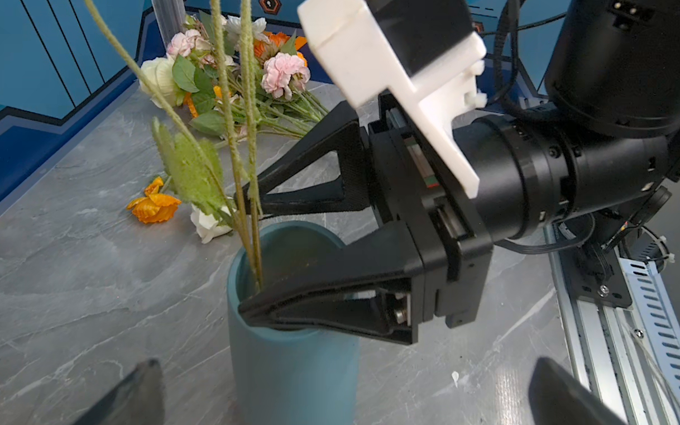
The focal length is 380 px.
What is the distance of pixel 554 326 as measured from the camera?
0.438 metres

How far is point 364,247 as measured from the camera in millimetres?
151

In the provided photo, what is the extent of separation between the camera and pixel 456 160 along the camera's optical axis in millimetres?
145

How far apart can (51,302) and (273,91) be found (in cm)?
37.5

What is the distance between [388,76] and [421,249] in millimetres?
62

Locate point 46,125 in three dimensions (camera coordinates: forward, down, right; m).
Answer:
(0.574, -0.127, -0.450)

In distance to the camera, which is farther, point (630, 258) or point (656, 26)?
point (630, 258)

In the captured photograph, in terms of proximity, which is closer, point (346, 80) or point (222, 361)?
point (346, 80)

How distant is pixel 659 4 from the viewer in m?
0.110

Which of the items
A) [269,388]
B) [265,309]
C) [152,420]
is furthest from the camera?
[269,388]

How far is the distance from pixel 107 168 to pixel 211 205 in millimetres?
438

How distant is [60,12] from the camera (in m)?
0.547

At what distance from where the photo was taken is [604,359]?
42.0 centimetres

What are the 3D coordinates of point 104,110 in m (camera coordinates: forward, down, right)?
(0.644, -0.168, -0.408)

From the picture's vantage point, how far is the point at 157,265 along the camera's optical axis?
0.462 metres

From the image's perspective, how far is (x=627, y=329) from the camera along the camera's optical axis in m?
0.438

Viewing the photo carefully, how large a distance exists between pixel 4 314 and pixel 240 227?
0.381 m

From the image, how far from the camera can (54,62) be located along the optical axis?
0.559 metres

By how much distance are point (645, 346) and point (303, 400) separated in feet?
1.351

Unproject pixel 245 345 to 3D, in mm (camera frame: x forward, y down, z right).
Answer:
(205, 63, -49)

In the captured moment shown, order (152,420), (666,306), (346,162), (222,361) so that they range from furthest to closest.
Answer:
1. (666,306)
2. (222,361)
3. (346,162)
4. (152,420)

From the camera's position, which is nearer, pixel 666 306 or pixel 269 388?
pixel 269 388

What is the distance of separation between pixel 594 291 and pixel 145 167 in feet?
2.031
